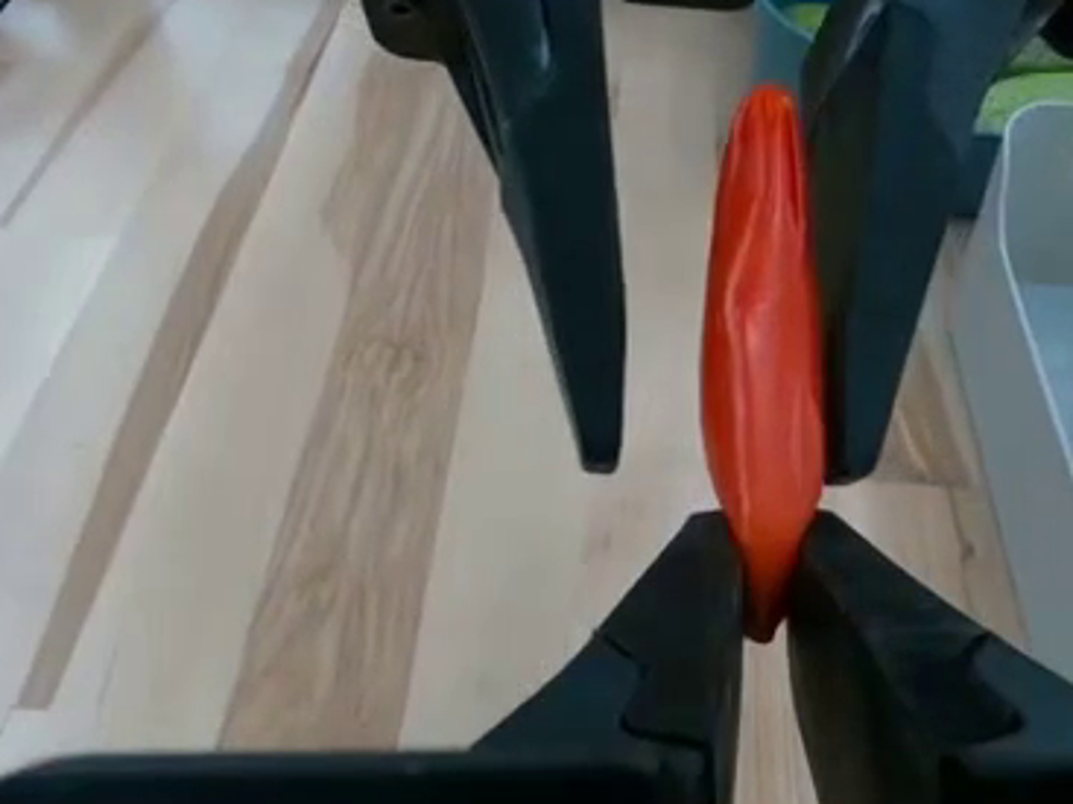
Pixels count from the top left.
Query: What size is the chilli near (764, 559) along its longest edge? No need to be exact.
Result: 2 in
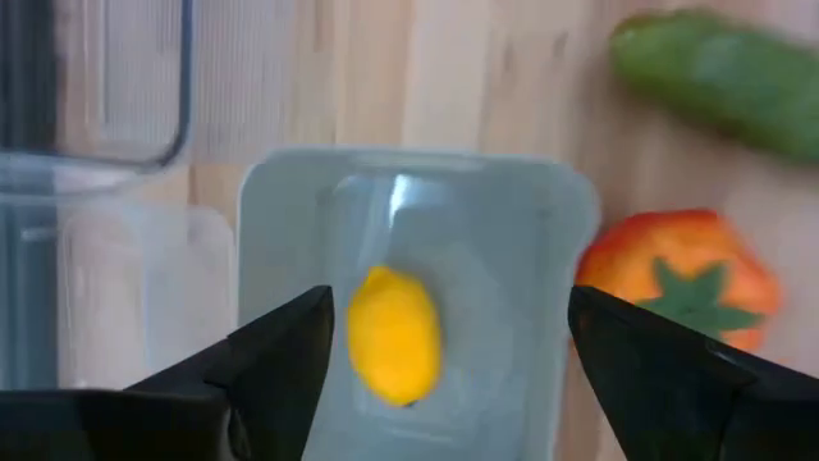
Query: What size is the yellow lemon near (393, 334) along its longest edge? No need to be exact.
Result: 3 in
